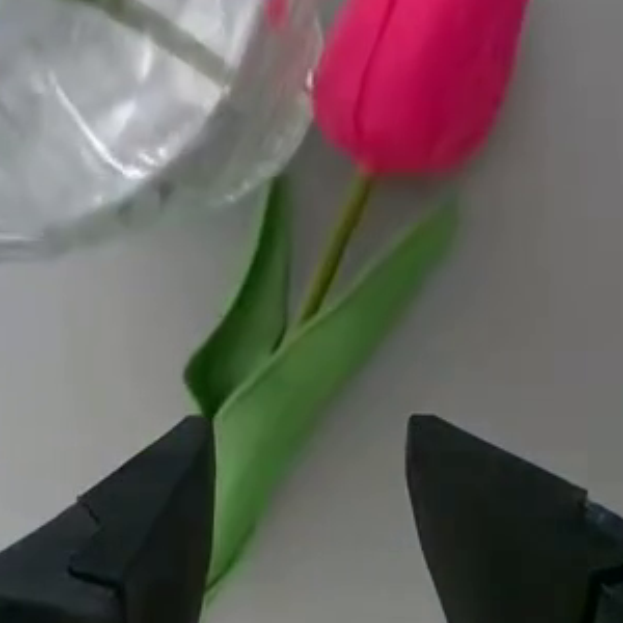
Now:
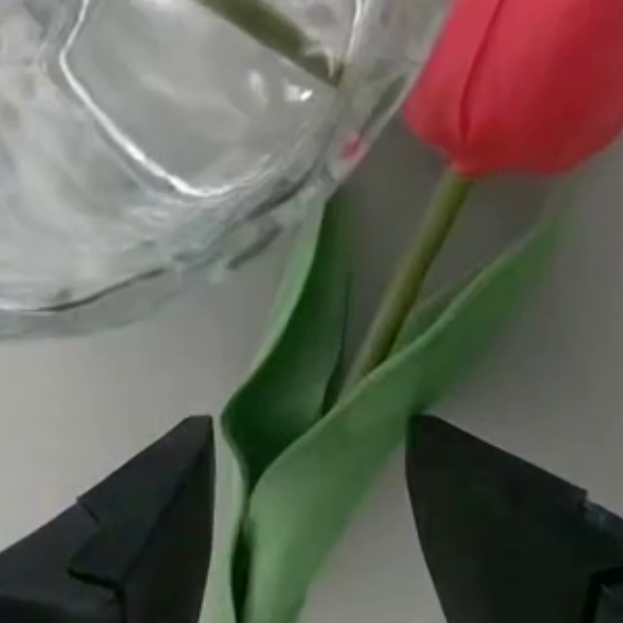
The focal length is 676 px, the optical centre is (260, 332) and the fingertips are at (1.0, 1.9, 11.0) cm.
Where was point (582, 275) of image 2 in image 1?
[474, 259]
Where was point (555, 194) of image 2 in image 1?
[442, 192]
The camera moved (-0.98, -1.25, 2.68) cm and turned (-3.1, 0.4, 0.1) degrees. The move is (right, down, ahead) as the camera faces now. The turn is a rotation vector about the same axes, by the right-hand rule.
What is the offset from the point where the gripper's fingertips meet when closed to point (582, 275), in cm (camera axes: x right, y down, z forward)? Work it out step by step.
Same point in image 1: (474, 259)
Lens distortion: small
Without the rotation = (474, 259) rotated by (3.1, -0.4, -0.1) degrees = (470, 222)
Parallax in x = 470 - 582 = -112 px
Pixels from centre = 470 - 260 = 210 px
Depth = (focal length * move right - pixels from centre * move ahead) / parallax = (676 * (-0.98) - 210 * 2.68) / (-112) = (-662.48 - 562.8) / (-112) = -1225.28 / (-112) = 10.9 cm
Right of the camera = (x - centre x) * depth / focal length = (582 - 260) * 10.9 / 676 = 5.2 cm
Down from the camera = (y - centre y) * depth / focal length = (275 - 332) * 10.9 / 676 = -0.9 cm
Offset = (right, down, depth) - fingertips = (5.2, -0.9, 10.9) - (1.0, 1.9, 11.0) = (4.2, -2.8, -0.1) cm
Between the fingers? no
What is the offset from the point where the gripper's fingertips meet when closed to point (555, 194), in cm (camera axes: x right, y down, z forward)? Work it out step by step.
Same point in image 1: (442, 192)
Lens distortion: small
Without the rotation = (442, 192) rotated by (3.1, -0.4, -0.1) degrees = (439, 153)
Parallax in x = 439 - 555 = -116 px
Pixels from centre = 439 - 260 = 179 px
Depth = (focal length * move right - pixels from centre * move ahead) / parallax = (676 * (-0.98) - 179 * 2.68) / (-116) = (-662.48 - 479.72) / (-116) = -1142.2 / (-116) = 9.8 cm
Right of the camera = (x - centre x) * depth / focal length = (555 - 260) * 9.8 / 676 = 4.3 cm
Down from the camera = (y - centre y) * depth / focal length = (194 - 332) * 9.8 / 676 = -2.0 cm
Offset = (right, down, depth) - fingertips = (4.3, -2.0, 9.8) - (1.0, 1.9, 11.0) = (3.3, -3.9, -1.2) cm
Between the fingers? no
